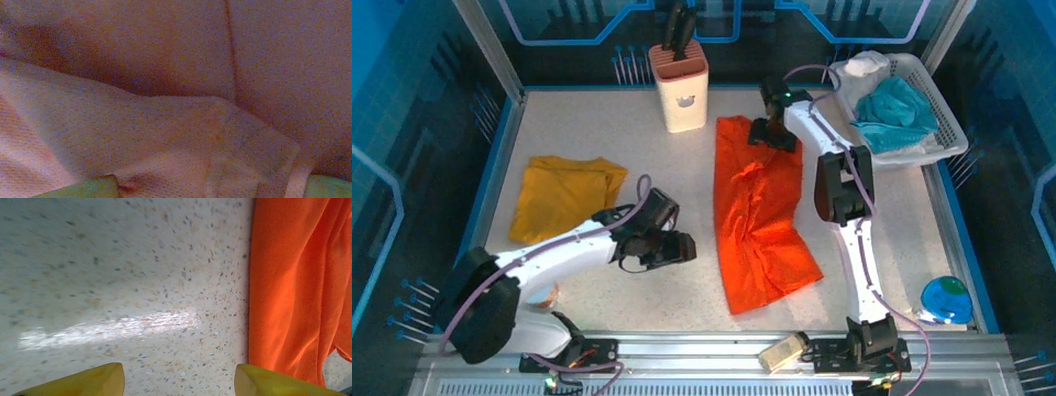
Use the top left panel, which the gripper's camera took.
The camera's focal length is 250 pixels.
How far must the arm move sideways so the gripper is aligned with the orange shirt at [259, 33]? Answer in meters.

Right by 0.017 m.

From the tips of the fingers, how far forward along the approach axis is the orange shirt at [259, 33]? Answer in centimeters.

~2.3 cm.

